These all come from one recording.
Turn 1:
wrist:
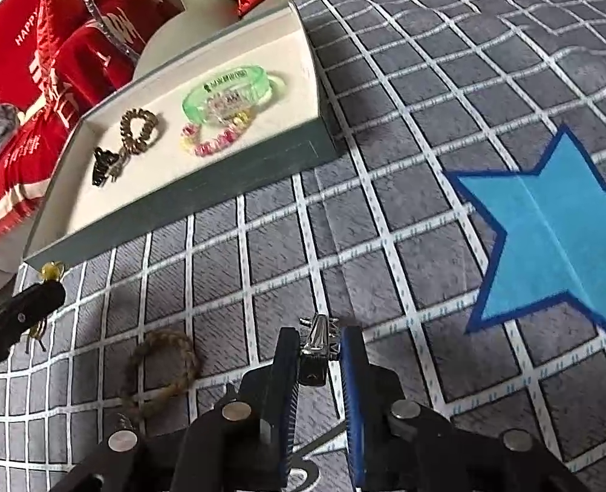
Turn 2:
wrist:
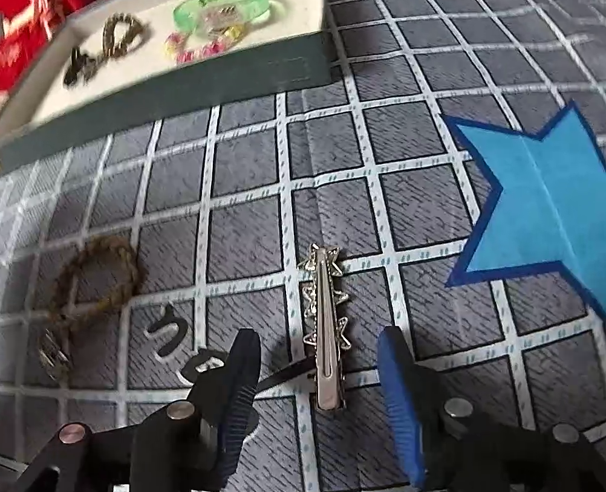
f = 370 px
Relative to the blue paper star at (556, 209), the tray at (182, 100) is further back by 6.3 centimetres.
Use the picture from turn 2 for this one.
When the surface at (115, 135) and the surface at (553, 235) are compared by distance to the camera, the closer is the surface at (553, 235).
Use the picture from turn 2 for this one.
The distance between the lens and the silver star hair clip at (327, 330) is 13.1 centimetres.
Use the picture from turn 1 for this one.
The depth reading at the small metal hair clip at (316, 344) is 13.1 centimetres.
